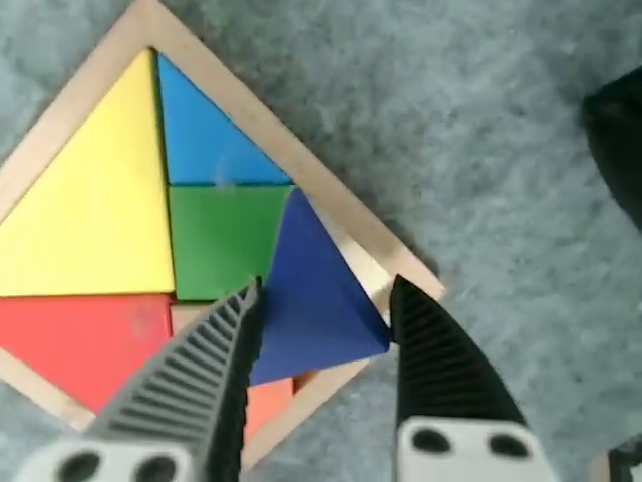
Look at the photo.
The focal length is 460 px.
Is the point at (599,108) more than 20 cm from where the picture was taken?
Nope.
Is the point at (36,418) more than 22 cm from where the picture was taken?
Nope.
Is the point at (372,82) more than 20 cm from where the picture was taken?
Nope.
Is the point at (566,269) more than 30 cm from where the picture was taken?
Nope.
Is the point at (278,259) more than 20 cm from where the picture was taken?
Nope.
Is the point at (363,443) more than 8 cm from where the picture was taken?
Yep.
